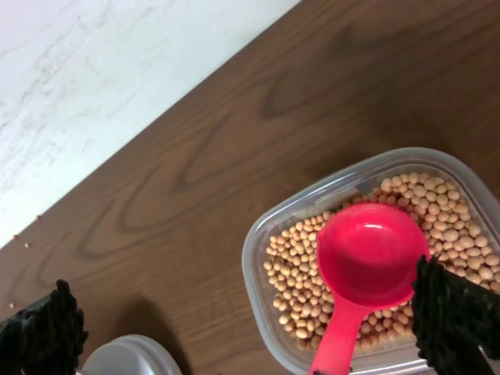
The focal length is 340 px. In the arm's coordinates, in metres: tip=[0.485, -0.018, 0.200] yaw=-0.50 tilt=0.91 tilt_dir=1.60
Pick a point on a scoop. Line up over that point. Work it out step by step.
Scoop: pixel (373, 244)
Going straight down, the gripper lands at: (353, 304)
Error right in the picture ≈ 0.013 m
Error up in the picture ≈ 0.035 m
Picture right, in the arm's axes = (cos(yaw), sin(yaw)) = (cos(-0.50), sin(-0.50)) = (0.878, -0.479)
Picture up, in the arm's axes = (-sin(yaw), cos(yaw)) = (0.479, 0.878)
Move = error right · picture right + error up · picture up = 0.013 · (0.878, -0.479) + 0.035 · (0.479, 0.878) = (0.028, 0.025) m
Goal = tip + move = (0.485, -0.018) + (0.028, 0.025) = (0.513, 0.007) m
Distance to move = √(0.028² + 0.025²) = 0.038 m
Lined up before the move (within 0.02 m)? 0.038 ≥ 0.02, so no
